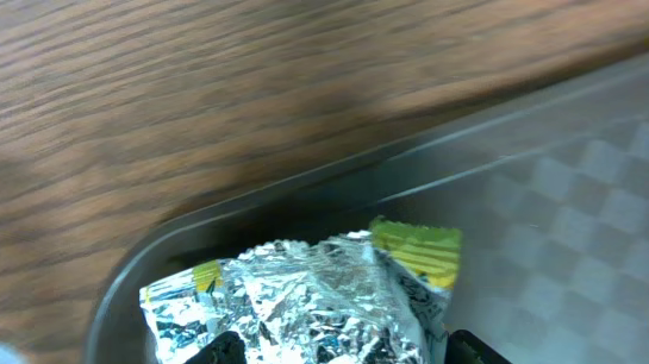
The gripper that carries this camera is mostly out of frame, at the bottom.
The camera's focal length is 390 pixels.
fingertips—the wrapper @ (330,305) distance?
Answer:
Around 1.4 cm
